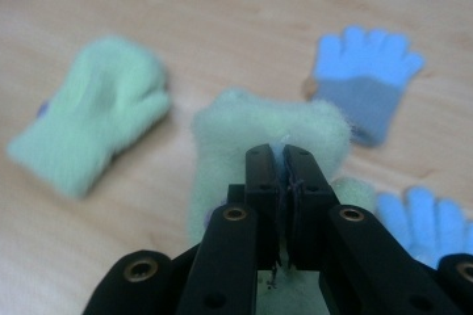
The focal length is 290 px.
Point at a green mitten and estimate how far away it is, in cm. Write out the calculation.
Location: (109, 101)
Opposite edges: (46, 180), (147, 51)
Size in pixels = sqrt((147 - 46)^2 + (180 - 51)^2) = 164 px
True size: about 10.8 cm
Depth = focal length * true size / size in pixels = 290 * 10.8 / 164 = 19.1 cm
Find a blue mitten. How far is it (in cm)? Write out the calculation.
Location: (367, 67)
Opposite edges: (317, 57), (400, 99)
Size in pixels = sqrt((400 - 317)^2 + (99 - 57)^2) = 93 px
True size: about 7.5 cm
Depth = focal length * true size / size in pixels = 290 * 7.5 / 93 = 23.4 cm
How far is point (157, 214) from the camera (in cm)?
17.5
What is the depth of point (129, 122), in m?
0.18
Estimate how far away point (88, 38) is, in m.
0.24
